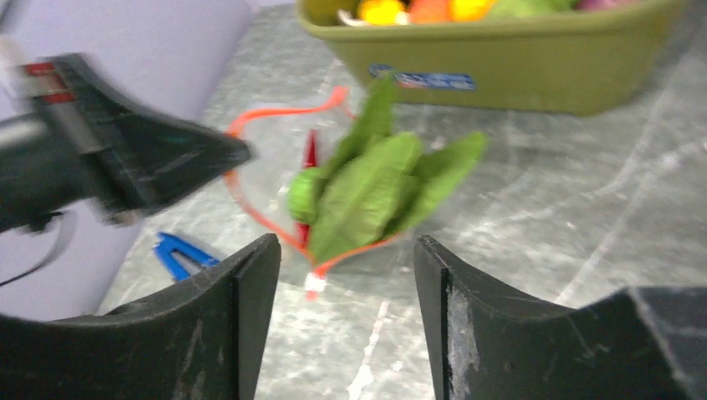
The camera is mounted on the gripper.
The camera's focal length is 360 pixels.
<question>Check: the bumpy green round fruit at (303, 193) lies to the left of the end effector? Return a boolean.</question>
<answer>true</answer>
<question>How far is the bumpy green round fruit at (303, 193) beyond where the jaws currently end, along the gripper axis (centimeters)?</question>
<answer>12.5cm</answer>
